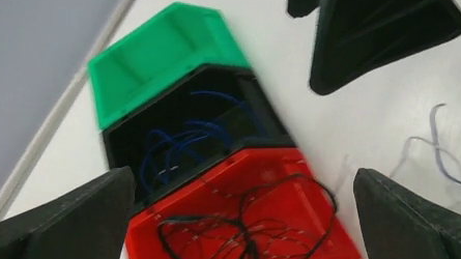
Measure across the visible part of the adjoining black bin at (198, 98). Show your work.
Physical size ≈ 17.9 cm
Edge pixels: (108, 163), (266, 97)
Apparent size = √((266 - 108)² + (163 - 97)²) = 171 px
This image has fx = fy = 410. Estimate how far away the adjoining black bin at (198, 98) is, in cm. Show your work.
Distance = focal length × physical size / apparent size = 410 × 17.9 / 171 = 42.9 cm
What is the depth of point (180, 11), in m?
0.505
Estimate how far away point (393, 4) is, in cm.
17.2
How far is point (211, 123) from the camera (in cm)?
48.2
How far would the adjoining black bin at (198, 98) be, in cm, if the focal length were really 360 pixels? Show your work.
Distance = focal length × physical size / apparent size = 360 × 17.9 / 171 = 37.7 cm
